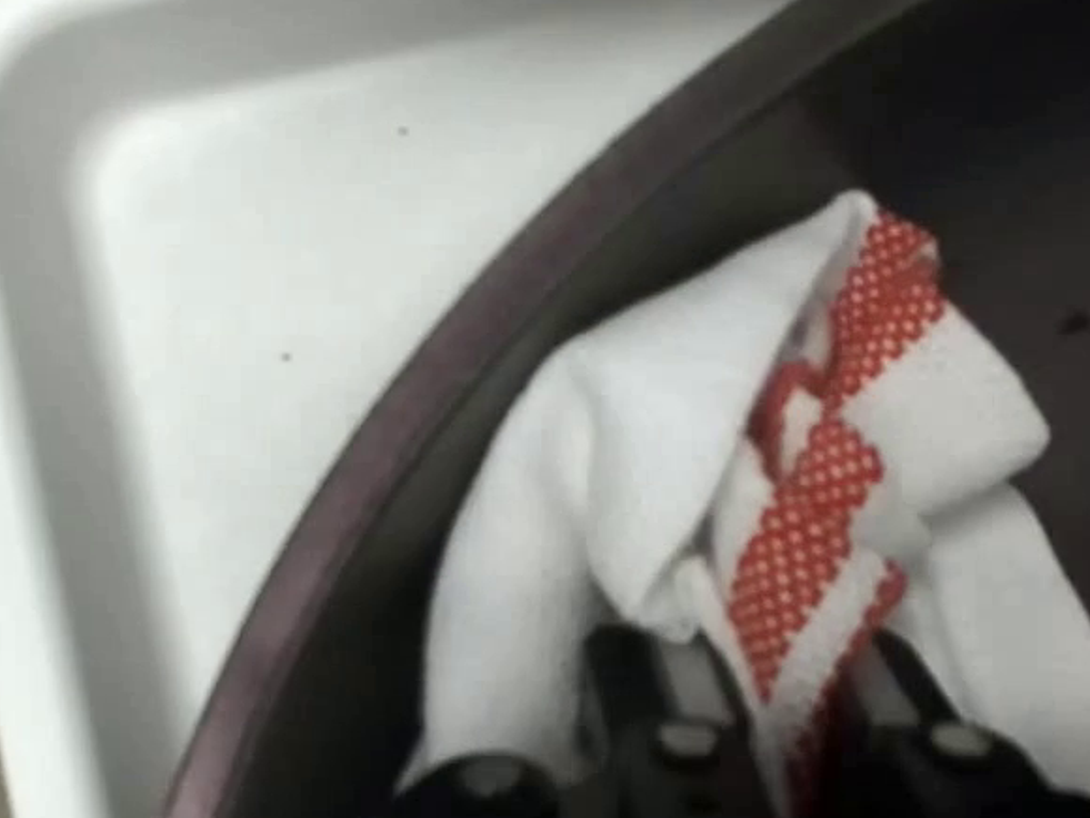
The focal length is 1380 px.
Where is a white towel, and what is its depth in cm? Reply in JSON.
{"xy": [760, 448], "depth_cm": 15.9}
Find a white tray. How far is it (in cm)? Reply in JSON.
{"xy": [260, 91], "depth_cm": 20.0}
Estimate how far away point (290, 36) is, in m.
0.195
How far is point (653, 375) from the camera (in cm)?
15.5
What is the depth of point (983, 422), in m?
0.159
